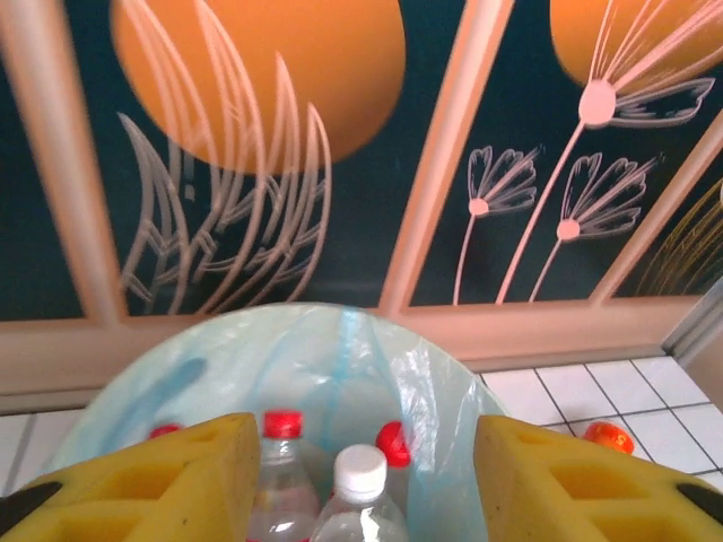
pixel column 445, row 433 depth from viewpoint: 30.6 cm.
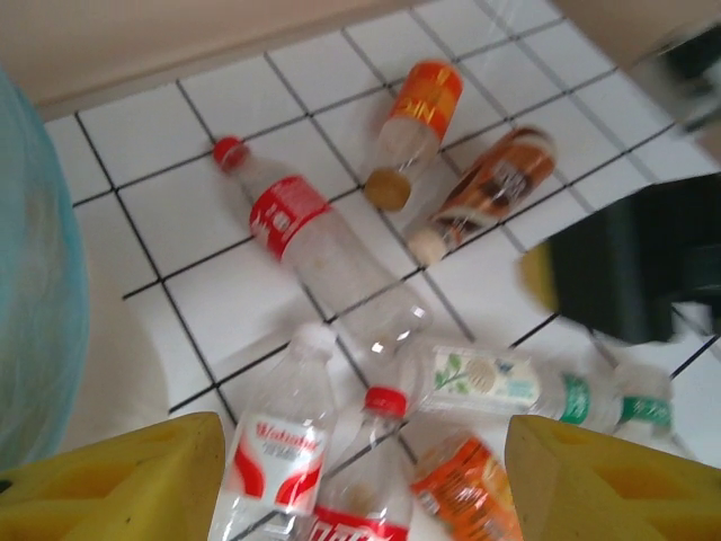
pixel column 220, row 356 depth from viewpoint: 34.7 cm.
